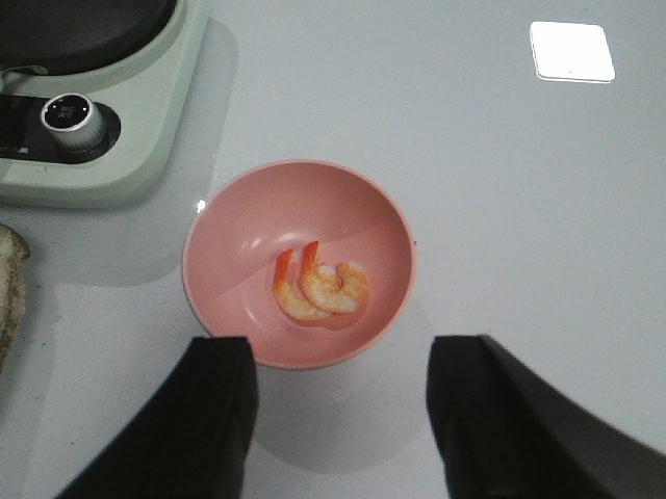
* **the shrimp at (316, 287) camera depth:** 0.333 meters.
* **the pink bowl at (238, 228) depth (from camera):** 0.339 meters.
* **the spot at (521, 437) camera distance:** 0.081 meters.
* **the spot at (566, 362) depth beyond the spot at (225, 375):** 0.239 meters.
* **nearer of the spot at (125, 83) and the spot at (24, 417):** The spot at (24, 417).
* **camera-to-spot at (161, 296) distance:** 0.349 meters.
* **the spot at (100, 386) depth (from camera):** 0.321 meters.
